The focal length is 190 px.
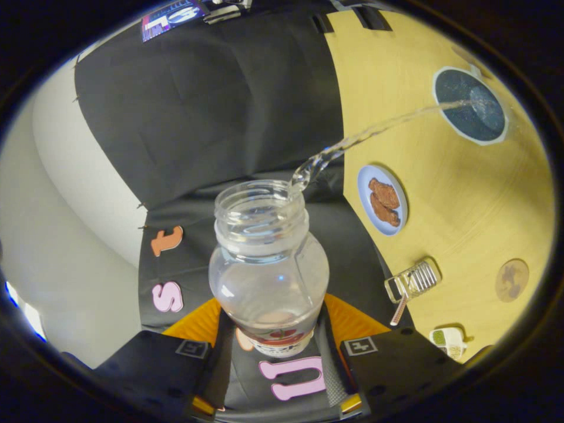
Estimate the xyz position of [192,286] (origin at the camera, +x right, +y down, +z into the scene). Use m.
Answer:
(-0.435, 0.416, 0.794)

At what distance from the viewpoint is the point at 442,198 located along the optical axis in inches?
8.75

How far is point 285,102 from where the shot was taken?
0.86 metres

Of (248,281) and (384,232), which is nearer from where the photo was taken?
(248,281)

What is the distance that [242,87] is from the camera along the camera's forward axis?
2.596ft

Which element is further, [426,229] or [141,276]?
[141,276]

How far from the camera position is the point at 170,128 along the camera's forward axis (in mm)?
939

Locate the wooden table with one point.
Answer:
(462,194)

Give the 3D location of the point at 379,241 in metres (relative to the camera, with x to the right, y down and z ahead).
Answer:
(0.290, 0.099, 0.516)

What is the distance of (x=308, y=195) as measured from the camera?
34.92 inches

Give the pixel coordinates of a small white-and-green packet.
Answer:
(448, 340)

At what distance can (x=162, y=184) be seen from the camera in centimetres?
123.6

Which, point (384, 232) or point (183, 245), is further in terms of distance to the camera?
point (183, 245)

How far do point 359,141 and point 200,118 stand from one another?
3.009 feet

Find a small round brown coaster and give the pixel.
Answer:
(512,280)

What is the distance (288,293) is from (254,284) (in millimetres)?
17

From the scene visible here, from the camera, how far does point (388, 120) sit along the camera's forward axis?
0.28 meters

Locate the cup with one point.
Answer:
(470, 106)

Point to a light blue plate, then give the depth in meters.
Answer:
(382, 200), 0.405 meters

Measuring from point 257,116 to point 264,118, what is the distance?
39mm

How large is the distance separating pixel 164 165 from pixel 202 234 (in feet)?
2.16

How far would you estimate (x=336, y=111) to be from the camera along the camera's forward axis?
0.88 m

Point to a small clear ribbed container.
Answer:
(414, 280)
